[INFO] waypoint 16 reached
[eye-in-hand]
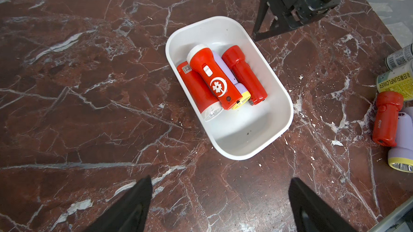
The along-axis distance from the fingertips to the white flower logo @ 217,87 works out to nineteen centimetres.
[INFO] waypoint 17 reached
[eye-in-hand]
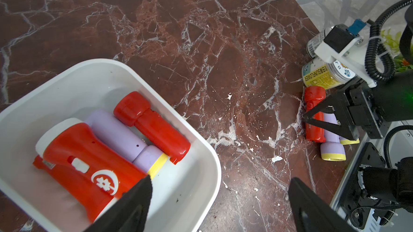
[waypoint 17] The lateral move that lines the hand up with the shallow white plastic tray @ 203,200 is two centimetres left.
